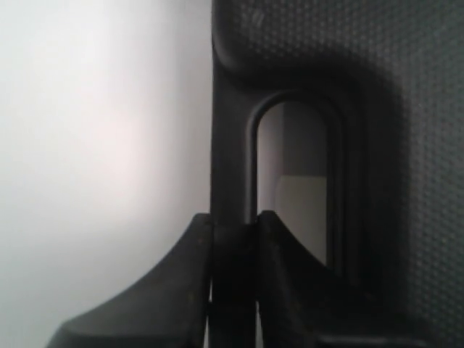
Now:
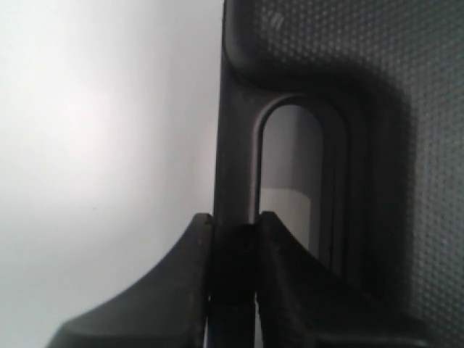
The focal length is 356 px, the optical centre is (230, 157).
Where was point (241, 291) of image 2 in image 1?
moved
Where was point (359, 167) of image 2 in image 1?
moved
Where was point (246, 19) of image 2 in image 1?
moved
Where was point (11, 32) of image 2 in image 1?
out of view
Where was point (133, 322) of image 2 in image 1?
on the gripper
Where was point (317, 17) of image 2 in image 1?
moved
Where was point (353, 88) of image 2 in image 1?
moved
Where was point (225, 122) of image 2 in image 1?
moved
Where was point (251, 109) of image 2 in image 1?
moved
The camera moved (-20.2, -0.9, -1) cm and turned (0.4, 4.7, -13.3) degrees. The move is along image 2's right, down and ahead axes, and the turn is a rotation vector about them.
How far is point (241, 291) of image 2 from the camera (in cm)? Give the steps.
Match in image 1: it moved, so can't triangulate
Estimated depth ≈ 10.6 cm
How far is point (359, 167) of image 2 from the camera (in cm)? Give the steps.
Match in image 1: it moved, so can't triangulate
Estimated depth ≈ 10.1 cm
